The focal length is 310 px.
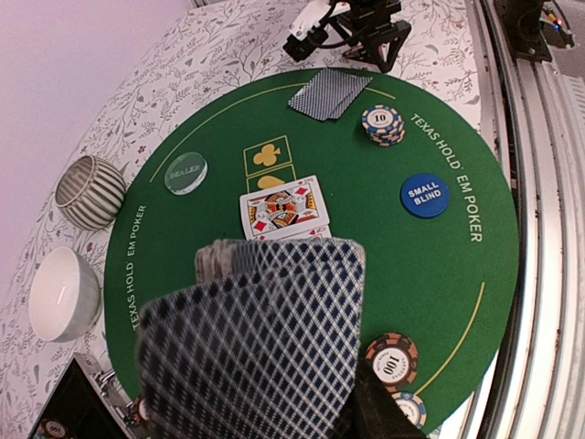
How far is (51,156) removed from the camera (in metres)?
0.492

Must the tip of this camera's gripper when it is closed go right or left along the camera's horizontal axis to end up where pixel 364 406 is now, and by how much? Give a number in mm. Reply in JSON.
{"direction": "right", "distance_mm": 17}

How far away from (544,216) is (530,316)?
0.100 m

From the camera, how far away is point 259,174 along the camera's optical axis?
0.350 metres

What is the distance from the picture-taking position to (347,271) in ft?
0.252

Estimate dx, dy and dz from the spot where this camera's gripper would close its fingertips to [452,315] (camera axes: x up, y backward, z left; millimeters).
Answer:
(-32, -132, -134)

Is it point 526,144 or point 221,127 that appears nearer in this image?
point 526,144

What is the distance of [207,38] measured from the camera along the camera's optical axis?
1.874 feet

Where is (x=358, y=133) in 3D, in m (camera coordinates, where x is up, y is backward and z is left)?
(0.091, -0.336, -0.077)

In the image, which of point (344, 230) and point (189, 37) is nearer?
point (344, 230)

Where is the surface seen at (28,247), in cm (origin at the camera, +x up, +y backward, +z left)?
(-6.1, -44.7, 49.8)

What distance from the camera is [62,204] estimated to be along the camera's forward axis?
0.329 meters

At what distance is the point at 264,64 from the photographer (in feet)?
1.496

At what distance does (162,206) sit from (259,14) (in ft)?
1.520

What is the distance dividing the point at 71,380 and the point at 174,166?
11.90 inches

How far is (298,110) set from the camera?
0.375 m

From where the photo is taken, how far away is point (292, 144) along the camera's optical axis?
356mm

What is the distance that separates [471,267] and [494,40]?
1.229 ft

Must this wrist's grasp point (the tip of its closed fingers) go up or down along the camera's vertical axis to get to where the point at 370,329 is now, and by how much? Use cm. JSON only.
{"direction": "down", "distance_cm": 4.3}

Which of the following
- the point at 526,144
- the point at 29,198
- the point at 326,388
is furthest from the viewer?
the point at 29,198

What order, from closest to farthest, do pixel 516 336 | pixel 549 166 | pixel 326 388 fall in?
pixel 326 388, pixel 516 336, pixel 549 166

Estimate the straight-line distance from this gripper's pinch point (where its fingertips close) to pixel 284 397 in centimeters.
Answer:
3.9

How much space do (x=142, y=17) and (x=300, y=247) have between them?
0.811m

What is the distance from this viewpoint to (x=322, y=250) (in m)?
0.077

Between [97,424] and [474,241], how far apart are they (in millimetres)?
437

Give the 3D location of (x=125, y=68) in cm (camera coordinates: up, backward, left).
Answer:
(34.5, -60.7, 38.6)

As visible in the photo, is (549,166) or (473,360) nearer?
(473,360)
